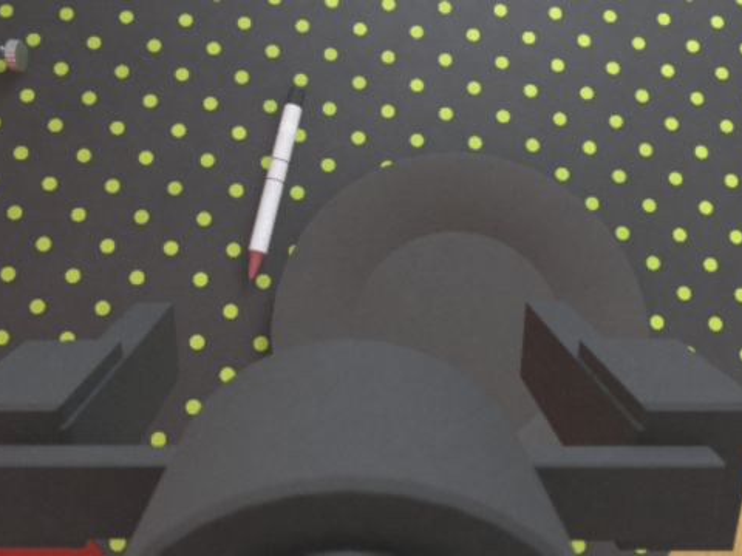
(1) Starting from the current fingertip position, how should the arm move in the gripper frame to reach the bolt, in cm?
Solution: 21.8 cm to the left / 9.0 cm up / 26.1 cm forward.
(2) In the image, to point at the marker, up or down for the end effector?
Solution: Up.
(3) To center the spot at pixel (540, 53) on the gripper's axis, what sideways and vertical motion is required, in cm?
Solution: 13.6 cm to the right / 9.4 cm up.
